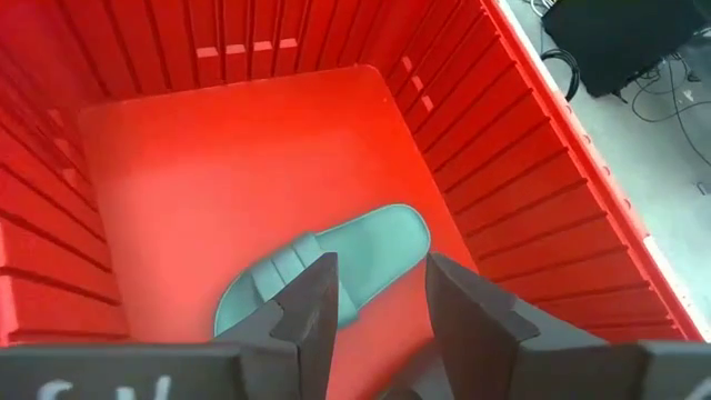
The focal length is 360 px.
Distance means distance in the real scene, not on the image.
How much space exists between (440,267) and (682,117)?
3028mm

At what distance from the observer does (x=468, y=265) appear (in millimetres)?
464

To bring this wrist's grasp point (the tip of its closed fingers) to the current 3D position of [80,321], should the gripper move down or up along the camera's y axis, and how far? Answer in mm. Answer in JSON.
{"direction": "down", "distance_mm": 61}

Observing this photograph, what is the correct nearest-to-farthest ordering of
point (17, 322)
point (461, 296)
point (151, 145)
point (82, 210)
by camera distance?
point (461, 296)
point (17, 322)
point (82, 210)
point (151, 145)

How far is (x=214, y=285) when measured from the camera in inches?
14.57

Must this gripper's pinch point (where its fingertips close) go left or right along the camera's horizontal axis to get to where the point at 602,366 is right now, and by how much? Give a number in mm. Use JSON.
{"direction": "right", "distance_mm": 19}

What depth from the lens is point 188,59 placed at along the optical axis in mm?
389

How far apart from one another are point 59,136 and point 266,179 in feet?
0.64

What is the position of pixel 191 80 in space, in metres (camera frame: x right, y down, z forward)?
(-0.190, -0.144, 0.421)

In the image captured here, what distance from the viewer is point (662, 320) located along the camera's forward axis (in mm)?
287

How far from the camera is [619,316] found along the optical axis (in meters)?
0.32

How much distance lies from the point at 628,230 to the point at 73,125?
0.53 meters

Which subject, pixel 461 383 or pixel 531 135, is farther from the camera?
pixel 531 135

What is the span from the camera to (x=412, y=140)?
0.51 metres

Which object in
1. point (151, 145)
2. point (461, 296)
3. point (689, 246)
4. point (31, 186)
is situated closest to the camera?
point (461, 296)

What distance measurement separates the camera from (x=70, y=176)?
30.6 cm

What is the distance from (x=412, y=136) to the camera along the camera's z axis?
1.665 feet

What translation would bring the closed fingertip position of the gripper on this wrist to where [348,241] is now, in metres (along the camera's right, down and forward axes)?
(-0.016, 0.025, 0.292)

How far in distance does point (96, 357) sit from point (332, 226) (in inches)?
15.55

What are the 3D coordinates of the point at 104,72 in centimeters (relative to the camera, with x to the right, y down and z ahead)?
(-25.2, -13.2, 36.2)

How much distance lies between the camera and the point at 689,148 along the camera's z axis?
2144 millimetres

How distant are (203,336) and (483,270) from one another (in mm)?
334

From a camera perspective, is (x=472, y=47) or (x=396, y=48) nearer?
(x=472, y=47)

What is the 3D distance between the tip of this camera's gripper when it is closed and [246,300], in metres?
0.28

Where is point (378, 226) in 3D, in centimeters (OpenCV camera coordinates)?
(2.9, 2.7, 41.2)

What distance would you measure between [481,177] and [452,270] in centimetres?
35.3

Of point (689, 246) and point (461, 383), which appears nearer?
point (461, 383)
